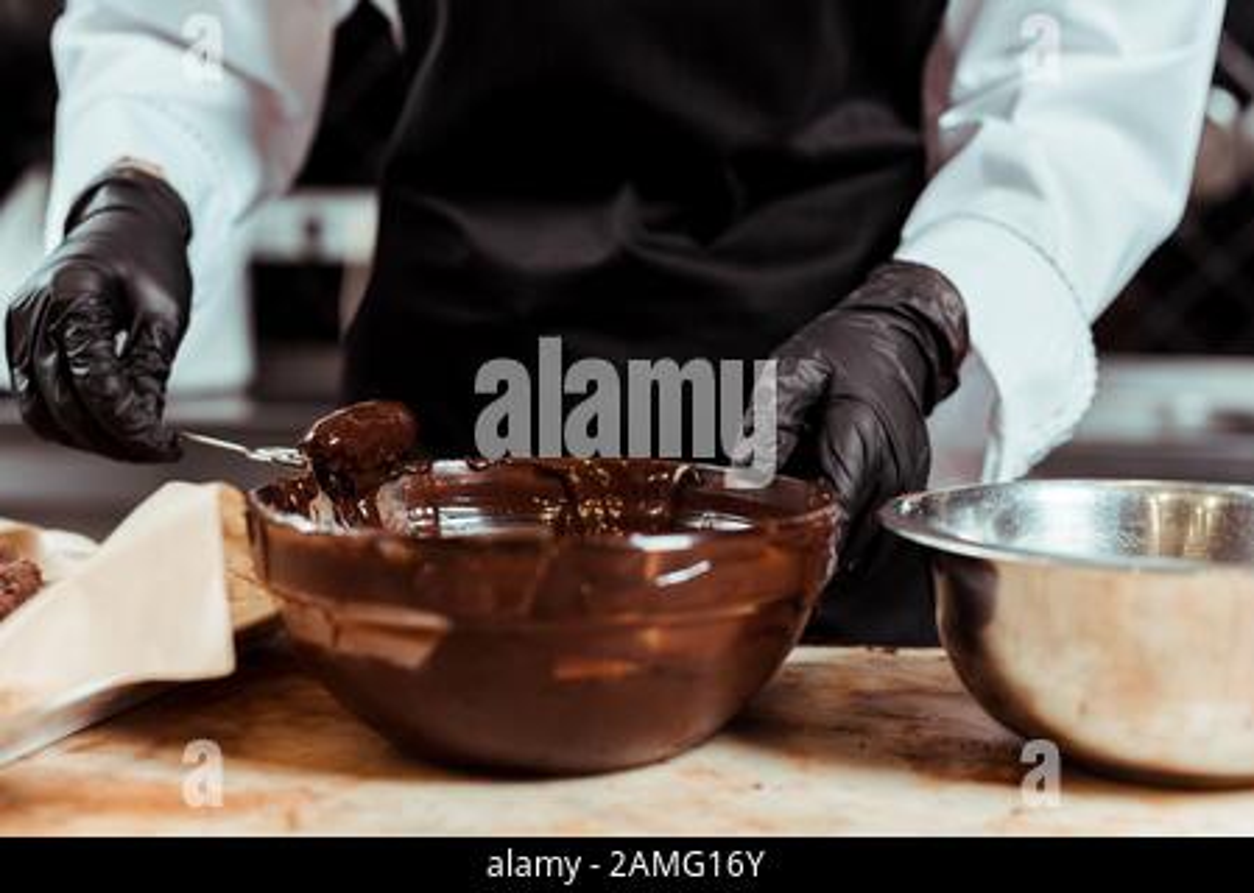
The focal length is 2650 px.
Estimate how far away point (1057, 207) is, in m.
1.395
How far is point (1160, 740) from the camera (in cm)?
101.9
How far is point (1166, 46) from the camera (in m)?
1.436
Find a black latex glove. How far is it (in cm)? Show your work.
Location: (872, 389)
Edges: (842, 565), (911, 266)
Span in pixels = √((911 - 842)² + (565 - 266)²) = 307 px
True span ≈ 14.2 cm
Depth = focal length × true span / span in pixels = 2650 × 14.2 / 307 = 122.6 cm
